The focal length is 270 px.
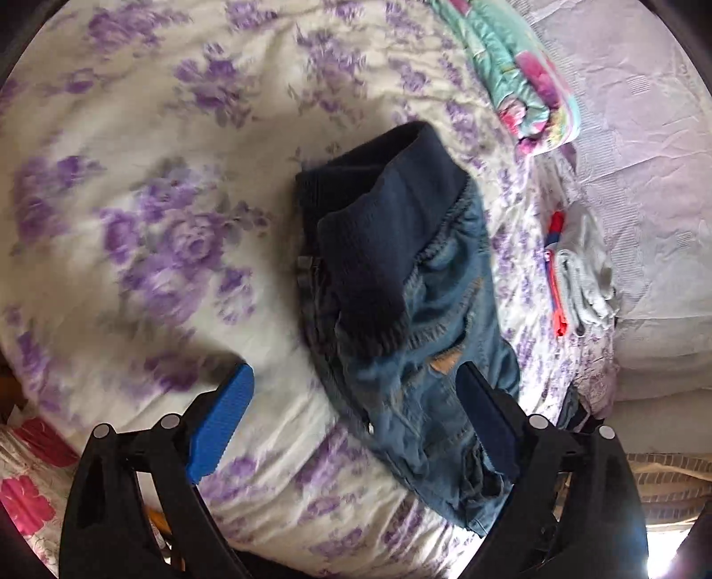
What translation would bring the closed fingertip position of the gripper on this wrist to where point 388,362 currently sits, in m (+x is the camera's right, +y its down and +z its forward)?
(0.014, -0.008, -0.027)

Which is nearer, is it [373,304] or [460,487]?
[373,304]

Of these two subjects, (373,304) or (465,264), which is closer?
(373,304)

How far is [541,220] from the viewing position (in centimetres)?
39.9

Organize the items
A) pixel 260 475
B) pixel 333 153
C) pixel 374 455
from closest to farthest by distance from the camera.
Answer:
pixel 260 475, pixel 333 153, pixel 374 455

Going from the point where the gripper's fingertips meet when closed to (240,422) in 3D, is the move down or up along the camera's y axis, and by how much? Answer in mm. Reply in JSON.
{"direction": "down", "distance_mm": 24}

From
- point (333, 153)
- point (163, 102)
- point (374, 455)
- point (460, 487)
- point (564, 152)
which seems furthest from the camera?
point (564, 152)

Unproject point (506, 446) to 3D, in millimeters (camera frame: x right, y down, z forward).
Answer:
(46, 47, 64)

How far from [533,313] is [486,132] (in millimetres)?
269

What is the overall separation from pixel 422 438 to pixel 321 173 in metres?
0.181

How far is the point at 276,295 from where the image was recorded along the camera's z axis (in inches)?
4.68

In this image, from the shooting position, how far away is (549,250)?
0.391 metres

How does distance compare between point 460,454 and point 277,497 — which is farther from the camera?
point 460,454

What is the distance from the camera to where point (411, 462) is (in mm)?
159

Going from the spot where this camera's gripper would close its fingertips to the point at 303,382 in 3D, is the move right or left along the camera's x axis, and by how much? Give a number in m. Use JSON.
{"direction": "left", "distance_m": 0.025}

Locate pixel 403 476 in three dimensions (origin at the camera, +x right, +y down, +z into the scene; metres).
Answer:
(0.037, 0.138, 0.169)

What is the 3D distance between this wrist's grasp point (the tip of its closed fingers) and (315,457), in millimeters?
63

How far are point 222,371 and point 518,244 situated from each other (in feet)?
1.189

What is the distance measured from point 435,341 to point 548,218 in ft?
1.618

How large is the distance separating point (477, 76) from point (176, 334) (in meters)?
0.465

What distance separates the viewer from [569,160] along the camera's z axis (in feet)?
1.746

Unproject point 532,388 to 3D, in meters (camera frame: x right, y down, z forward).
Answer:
(0.294, 0.158, 0.360)

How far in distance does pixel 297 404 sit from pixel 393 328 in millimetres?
65

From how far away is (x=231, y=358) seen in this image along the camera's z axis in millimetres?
105

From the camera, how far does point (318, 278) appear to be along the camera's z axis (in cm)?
11.5

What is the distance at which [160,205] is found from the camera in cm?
8.7

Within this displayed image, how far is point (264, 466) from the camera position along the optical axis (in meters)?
0.113
